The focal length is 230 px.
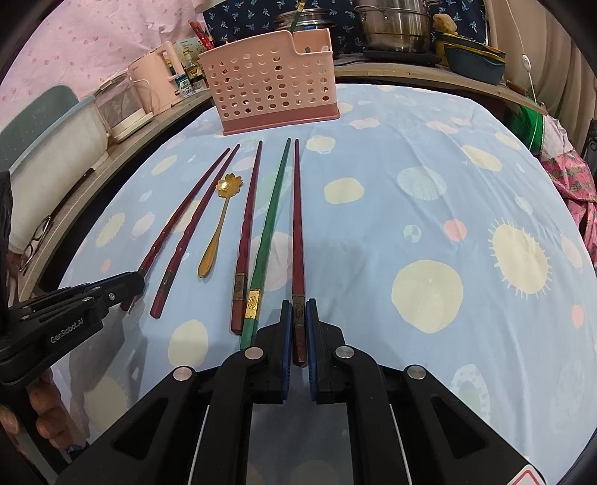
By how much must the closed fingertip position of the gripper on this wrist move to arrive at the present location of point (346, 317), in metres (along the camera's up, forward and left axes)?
(-0.001, -0.005, -0.025)

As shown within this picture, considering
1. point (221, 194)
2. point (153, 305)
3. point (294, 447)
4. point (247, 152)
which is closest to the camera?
point (294, 447)

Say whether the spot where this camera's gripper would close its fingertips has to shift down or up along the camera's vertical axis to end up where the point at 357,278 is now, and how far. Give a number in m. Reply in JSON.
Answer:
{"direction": "up", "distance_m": 0.020}

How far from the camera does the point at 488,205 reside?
148mm

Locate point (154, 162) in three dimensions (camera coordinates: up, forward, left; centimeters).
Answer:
(16.3, 34.2, 26.9)

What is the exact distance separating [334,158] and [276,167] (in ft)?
0.200

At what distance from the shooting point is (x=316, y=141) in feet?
0.819

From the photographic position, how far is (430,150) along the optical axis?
206mm

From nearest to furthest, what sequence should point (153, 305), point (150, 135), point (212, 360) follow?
point (212, 360) → point (153, 305) → point (150, 135)

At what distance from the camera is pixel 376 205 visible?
17.0 cm

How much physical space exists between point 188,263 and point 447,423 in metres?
0.190

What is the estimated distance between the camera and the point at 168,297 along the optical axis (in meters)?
0.155

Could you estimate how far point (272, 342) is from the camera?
8.5cm

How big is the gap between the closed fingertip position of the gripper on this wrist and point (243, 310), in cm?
3.6

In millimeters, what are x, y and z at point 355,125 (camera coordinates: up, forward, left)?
(163, 265, -72)

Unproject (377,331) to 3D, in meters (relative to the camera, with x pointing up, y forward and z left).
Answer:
(-0.044, 0.115, -0.042)

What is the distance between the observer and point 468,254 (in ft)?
0.421

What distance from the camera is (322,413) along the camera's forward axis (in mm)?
94

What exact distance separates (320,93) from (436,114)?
0.621ft

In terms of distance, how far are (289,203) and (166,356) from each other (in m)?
0.151

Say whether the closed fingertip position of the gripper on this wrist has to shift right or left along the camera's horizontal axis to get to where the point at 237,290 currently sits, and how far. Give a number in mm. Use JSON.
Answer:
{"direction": "left", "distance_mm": 42}

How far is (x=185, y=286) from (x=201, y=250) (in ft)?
0.113

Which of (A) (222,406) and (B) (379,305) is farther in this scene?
(B) (379,305)

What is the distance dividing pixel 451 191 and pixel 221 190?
0.217m

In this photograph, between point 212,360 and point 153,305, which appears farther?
point 153,305

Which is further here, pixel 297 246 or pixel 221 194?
pixel 221 194

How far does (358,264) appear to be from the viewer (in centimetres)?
14.3
